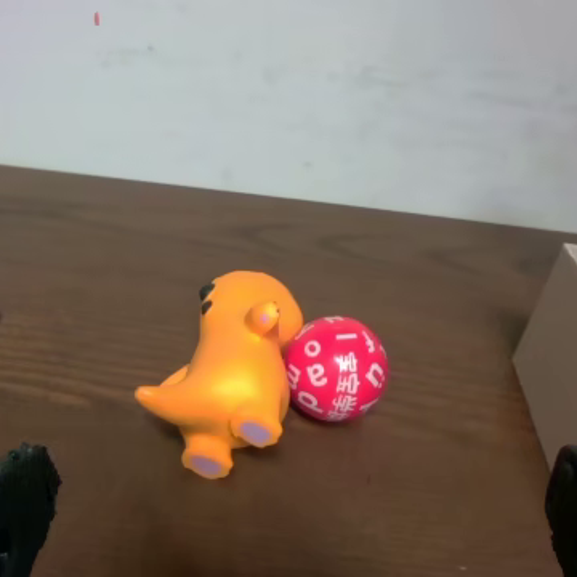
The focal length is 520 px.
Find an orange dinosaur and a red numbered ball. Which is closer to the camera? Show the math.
Orange dinosaur: at (221, 398), depth ≈ 25.3 cm
Red numbered ball: at (337, 359), depth ≈ 29.2 cm
Comparison: 25.3 < 29.2
Closer to the camera: orange dinosaur
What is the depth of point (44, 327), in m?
0.37
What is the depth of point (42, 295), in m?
0.40
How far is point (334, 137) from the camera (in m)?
0.57
